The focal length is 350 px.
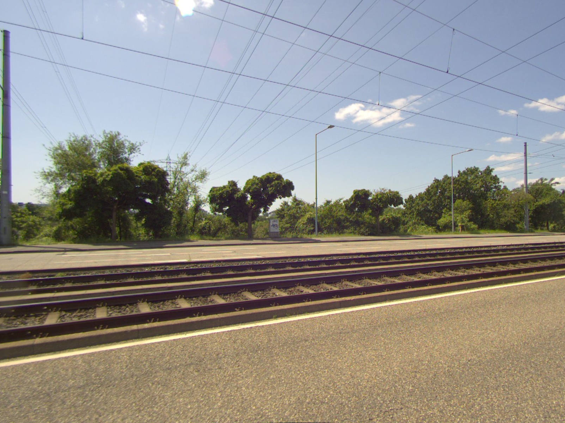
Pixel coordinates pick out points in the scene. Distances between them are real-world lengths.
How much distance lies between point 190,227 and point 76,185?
10424mm

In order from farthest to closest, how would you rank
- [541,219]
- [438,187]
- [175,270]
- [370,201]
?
[541,219], [438,187], [370,201], [175,270]

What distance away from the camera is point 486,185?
4541 cm

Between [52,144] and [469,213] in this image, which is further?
[469,213]

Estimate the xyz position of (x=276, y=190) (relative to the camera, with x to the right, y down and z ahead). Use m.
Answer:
(-0.45, -1.56, 27.51)

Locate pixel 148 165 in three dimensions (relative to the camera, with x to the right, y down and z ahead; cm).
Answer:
(-881, -293, 2355)

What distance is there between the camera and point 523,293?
6.19 m

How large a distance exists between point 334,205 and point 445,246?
17282mm

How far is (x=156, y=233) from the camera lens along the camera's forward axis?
2618cm

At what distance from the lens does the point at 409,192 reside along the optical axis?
156ft

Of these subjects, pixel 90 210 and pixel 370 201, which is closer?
pixel 90 210

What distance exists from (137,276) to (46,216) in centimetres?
1712

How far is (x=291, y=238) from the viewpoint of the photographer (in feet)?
79.4

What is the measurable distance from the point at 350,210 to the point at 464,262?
2131 cm

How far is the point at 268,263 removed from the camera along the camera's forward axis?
1112 centimetres

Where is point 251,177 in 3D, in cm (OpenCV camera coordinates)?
(-221, -240, 2560)

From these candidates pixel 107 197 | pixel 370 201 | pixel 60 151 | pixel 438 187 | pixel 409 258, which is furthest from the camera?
pixel 438 187

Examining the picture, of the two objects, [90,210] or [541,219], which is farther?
[541,219]

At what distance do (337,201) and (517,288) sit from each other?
28.2 meters

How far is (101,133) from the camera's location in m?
25.2

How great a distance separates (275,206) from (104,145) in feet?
55.0

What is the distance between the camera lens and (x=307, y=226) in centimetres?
3202

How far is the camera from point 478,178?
45.3 m
